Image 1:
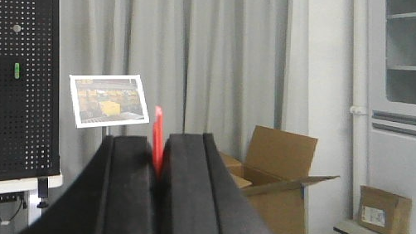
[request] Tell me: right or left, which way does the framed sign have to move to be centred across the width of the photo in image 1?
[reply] right
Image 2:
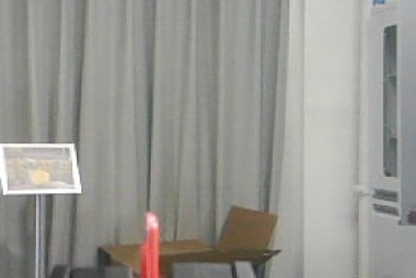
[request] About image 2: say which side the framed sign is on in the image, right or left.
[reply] left
